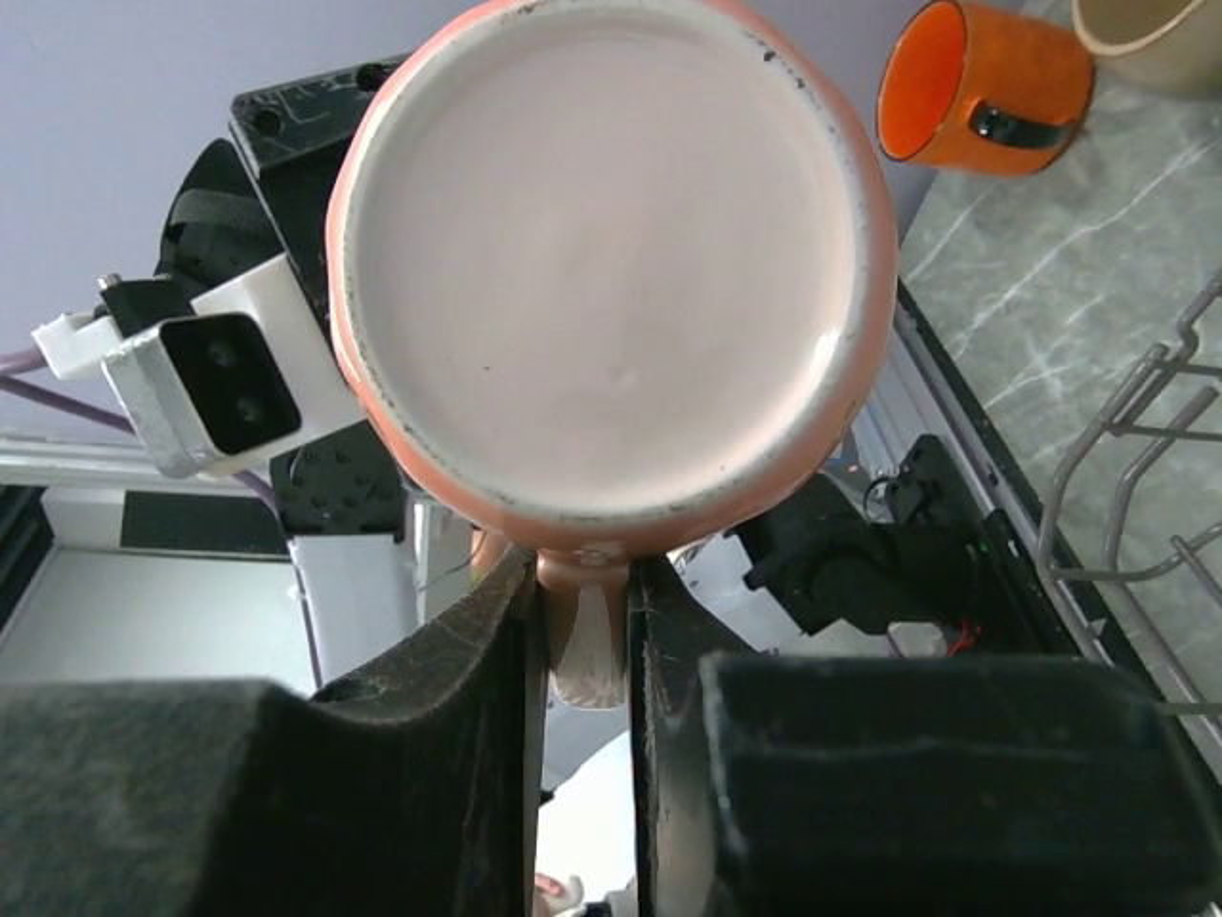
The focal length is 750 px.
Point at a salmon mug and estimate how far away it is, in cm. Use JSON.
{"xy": [613, 220], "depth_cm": 10.8}
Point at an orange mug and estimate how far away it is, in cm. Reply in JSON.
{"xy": [986, 86], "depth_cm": 39.4}
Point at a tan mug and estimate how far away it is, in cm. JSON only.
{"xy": [1159, 42], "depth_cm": 27.4}
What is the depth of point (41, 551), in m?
2.854
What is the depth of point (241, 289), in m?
0.233
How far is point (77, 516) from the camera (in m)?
2.904
